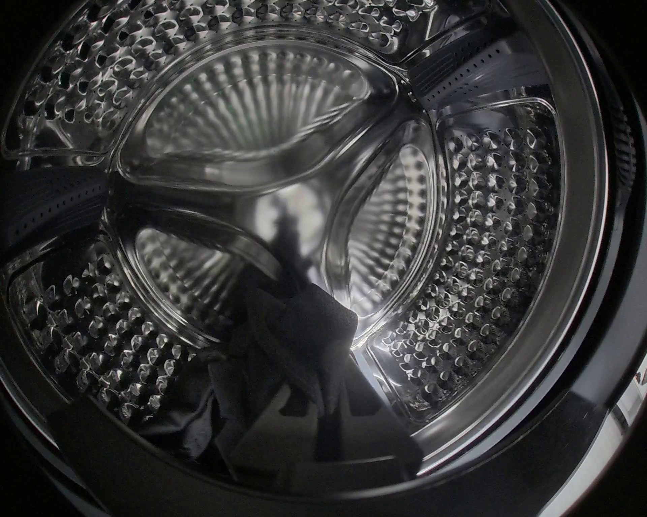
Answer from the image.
Input: What's the depth to the steel drum near (471, 201)?
Output: 0.197 meters
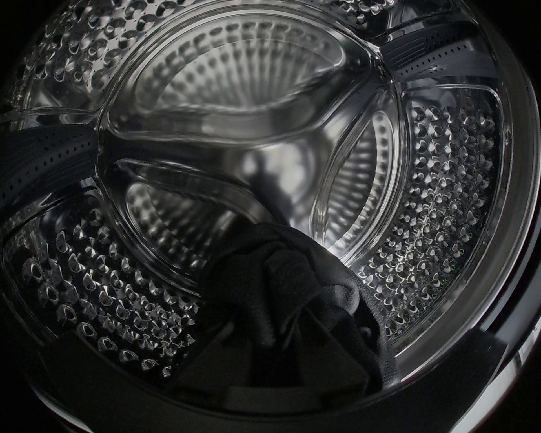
Input: What's the depth to the point at (373, 213)?
Output: 0.268 meters
